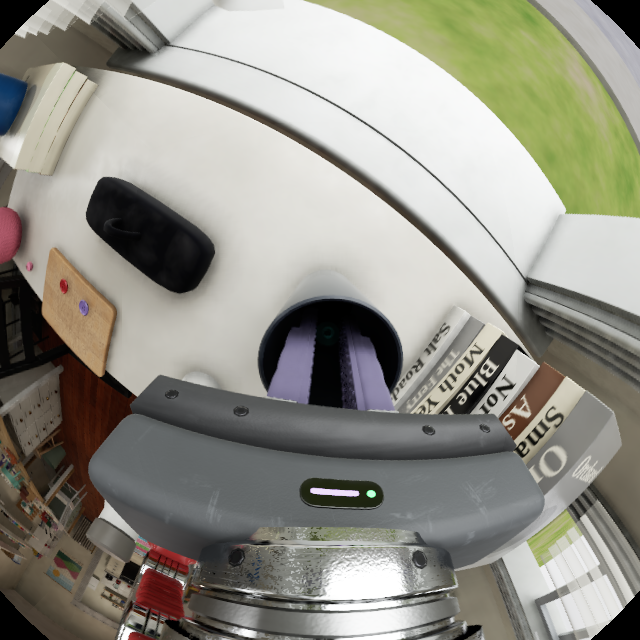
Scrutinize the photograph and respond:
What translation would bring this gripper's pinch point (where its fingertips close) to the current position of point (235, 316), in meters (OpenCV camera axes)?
(-0.114, -0.008, 0.101)

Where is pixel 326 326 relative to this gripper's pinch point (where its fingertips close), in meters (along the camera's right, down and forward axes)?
(-0.002, 0.002, -0.008)

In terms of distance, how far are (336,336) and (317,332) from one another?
0.016 metres

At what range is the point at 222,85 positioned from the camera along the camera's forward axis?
254mm

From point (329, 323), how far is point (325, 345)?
1.8 centimetres

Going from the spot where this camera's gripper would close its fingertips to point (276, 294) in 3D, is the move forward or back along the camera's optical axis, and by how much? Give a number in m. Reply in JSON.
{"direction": "forward", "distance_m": 0.092}

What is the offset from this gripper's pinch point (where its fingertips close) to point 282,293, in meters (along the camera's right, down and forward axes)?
(-0.052, -0.035, 0.092)

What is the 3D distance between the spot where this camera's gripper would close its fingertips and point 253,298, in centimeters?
13.2

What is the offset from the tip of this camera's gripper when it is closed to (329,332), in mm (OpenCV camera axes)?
(1, 7, 0)

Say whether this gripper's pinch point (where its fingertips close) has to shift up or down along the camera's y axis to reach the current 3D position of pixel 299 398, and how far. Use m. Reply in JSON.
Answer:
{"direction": "down", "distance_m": 0.028}

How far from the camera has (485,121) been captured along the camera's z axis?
0.265 meters

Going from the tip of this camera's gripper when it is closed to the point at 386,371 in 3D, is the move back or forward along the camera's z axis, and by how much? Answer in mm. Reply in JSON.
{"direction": "back", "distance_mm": 50}

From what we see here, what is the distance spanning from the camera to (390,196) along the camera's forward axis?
323 mm

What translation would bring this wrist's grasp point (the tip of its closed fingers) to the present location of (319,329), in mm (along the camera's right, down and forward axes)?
(-7, 4, -7)

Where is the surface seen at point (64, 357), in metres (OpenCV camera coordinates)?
(-2.053, 0.301, 1.267)

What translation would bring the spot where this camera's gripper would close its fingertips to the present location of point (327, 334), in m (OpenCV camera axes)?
(-0.001, 0.009, 0.000)

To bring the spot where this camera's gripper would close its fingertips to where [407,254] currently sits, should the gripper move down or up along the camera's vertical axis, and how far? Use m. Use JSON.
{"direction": "up", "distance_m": 0.082}

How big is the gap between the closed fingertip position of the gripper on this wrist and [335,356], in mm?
40

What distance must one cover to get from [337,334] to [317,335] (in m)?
0.016

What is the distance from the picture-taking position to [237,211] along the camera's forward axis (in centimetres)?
26.9
